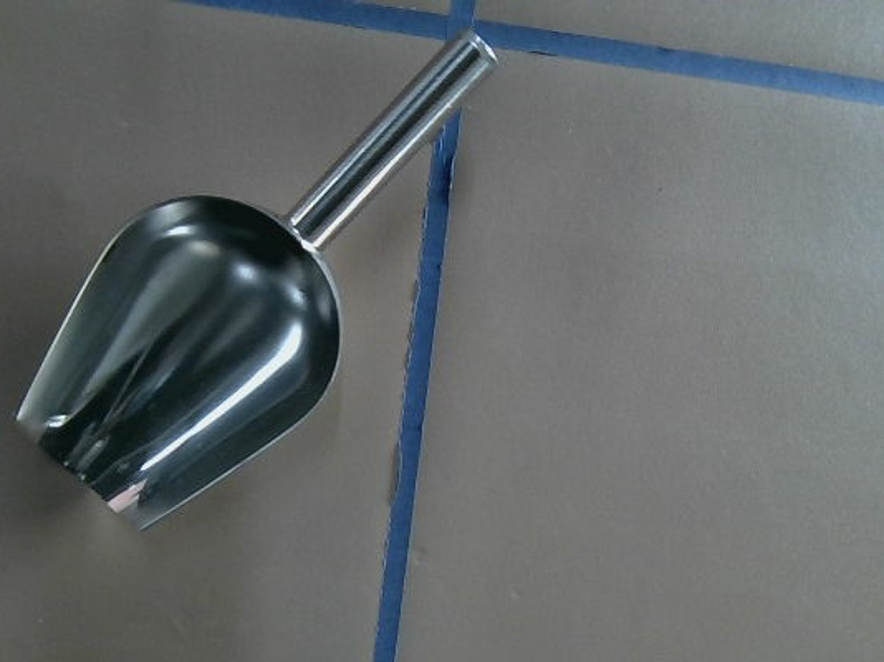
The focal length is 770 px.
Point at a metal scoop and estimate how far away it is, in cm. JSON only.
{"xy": [194, 348], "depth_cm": 30.3}
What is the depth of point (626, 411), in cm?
34.5
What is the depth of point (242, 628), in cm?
34.6
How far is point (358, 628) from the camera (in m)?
0.35
